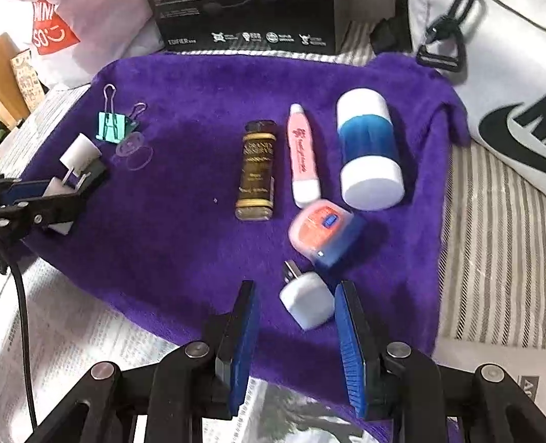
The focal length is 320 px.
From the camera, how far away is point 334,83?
0.217 meters

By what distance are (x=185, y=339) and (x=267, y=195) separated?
9.9 centimetres

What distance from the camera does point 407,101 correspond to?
0.196 meters

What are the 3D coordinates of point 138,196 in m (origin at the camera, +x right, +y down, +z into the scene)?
(-0.103, -0.018, 0.225)

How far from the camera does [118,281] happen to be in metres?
0.194

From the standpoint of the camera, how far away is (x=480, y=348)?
0.445 ft

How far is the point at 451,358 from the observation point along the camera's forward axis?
0.450ft

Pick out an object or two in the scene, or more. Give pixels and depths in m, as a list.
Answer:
- small white USB plug (306,297): 0.147 m

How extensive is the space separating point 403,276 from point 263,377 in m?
0.093

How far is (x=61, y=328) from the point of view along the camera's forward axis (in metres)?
0.188

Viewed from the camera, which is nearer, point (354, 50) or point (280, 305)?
point (280, 305)

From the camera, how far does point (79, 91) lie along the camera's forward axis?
34.6 cm

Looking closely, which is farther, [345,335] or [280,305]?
[280,305]

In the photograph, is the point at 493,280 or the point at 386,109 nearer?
the point at 493,280

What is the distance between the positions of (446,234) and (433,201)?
0.040m

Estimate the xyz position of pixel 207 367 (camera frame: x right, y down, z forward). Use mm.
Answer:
(-18, 39, 76)

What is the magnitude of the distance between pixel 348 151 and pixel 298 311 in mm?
94

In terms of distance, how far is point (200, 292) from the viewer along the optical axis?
0.181m
